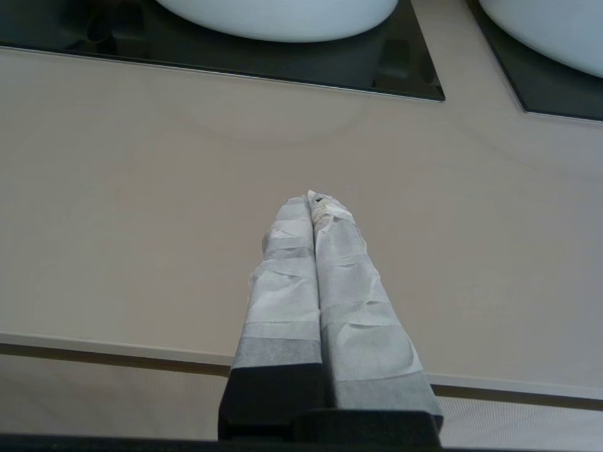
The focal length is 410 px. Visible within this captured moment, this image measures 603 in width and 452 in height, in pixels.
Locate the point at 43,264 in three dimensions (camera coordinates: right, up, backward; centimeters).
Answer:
(-16.0, -2.4, -24.2)

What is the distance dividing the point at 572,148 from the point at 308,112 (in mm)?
242

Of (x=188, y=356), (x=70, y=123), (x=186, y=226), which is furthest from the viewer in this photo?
(x=70, y=123)

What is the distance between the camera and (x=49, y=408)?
0.226 m

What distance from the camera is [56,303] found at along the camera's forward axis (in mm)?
227

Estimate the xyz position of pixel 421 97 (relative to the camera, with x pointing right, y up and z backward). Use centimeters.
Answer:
(11.5, 12.4, -39.8)

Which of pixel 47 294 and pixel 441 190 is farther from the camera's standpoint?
pixel 441 190

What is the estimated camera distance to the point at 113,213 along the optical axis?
27.2 cm

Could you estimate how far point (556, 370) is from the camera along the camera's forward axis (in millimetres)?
244

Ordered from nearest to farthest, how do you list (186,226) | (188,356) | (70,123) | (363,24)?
(188,356), (186,226), (70,123), (363,24)

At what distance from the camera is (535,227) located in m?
0.313

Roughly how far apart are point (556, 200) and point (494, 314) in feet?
0.440

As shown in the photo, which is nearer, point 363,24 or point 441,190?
point 441,190

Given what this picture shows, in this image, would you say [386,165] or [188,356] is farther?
[386,165]

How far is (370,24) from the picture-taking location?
442mm

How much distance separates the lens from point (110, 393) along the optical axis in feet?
0.734

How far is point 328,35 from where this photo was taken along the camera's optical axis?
16.58 inches

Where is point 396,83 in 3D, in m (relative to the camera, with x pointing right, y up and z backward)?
(0.093, 0.142, -0.408)

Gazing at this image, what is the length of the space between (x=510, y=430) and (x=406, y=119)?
0.844 ft

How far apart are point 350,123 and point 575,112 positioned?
23.3 cm

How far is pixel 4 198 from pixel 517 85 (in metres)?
0.477

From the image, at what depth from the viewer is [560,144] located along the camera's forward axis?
0.381 m

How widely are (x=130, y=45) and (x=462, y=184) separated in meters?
0.340
